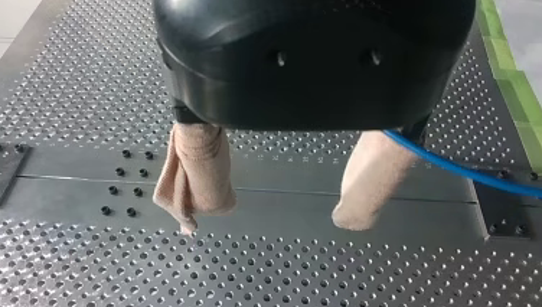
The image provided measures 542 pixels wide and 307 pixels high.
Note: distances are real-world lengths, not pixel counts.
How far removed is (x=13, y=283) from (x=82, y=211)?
4.11 inches

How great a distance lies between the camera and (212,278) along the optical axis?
466mm

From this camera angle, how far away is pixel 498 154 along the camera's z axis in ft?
1.942

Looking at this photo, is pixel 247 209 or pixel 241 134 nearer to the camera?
pixel 247 209

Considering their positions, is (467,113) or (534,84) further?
(534,84)

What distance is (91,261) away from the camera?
47.6cm

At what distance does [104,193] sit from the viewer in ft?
1.759

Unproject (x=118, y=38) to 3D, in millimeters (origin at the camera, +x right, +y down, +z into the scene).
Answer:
(-257, -195, 749)

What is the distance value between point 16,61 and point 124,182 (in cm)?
32.8

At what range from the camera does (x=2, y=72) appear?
683 millimetres

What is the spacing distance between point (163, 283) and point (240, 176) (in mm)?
165

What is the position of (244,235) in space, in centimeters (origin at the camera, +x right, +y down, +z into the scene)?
(-3.1, 9.5, 50.2)

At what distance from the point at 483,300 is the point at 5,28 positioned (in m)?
1.095

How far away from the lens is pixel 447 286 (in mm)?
467

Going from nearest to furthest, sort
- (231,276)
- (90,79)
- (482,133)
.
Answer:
(231,276)
(482,133)
(90,79)

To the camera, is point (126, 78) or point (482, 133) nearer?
point (482, 133)

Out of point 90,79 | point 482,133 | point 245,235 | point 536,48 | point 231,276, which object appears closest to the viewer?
point 231,276

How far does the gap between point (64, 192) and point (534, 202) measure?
57.7 cm

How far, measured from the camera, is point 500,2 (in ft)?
2.790

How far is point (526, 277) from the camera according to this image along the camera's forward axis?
47.6 centimetres

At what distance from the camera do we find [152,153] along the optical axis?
1.903 ft

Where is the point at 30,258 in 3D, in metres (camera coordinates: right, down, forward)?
(-0.265, 0.116, 0.477)

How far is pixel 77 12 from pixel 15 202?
0.418 m
